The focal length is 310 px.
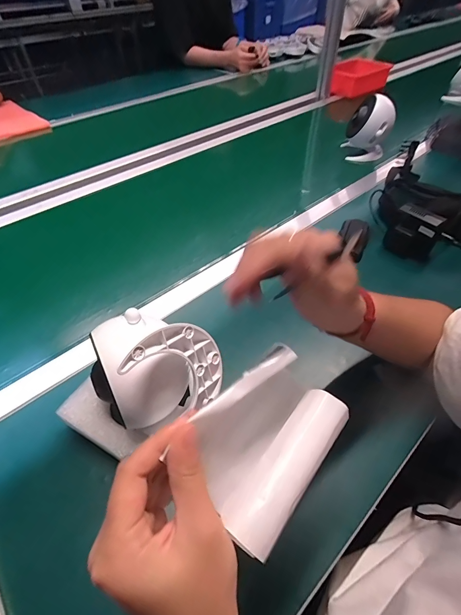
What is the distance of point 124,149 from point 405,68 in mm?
1628

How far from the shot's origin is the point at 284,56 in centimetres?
160.2

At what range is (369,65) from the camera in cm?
122.1

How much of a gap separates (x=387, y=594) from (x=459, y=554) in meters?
0.120

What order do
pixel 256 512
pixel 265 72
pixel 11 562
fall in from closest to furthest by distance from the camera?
pixel 256 512, pixel 11 562, pixel 265 72

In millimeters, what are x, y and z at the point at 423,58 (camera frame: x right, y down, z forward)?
(966, -1244, 1561)

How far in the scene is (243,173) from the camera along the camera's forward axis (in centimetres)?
109.5

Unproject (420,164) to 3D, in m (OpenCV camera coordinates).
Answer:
(0.490, -0.368, 0.804)

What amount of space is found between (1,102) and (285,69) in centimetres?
137.4

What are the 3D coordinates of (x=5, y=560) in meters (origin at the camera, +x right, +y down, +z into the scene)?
(-0.207, 0.233, 0.287)

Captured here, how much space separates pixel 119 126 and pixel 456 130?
5.874 ft

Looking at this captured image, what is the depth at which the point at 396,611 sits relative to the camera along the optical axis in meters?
0.239

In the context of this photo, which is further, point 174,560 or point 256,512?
point 256,512

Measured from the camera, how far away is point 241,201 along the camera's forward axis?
118.1 cm

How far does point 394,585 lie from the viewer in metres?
0.307

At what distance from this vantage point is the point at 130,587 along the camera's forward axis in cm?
14.5

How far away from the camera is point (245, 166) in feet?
3.544

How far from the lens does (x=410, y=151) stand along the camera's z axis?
0.840 meters

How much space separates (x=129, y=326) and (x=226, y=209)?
93.8cm

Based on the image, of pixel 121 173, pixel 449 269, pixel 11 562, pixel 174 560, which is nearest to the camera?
pixel 174 560

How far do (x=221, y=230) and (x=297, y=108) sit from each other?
1.595 ft

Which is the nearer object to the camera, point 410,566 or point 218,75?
point 410,566
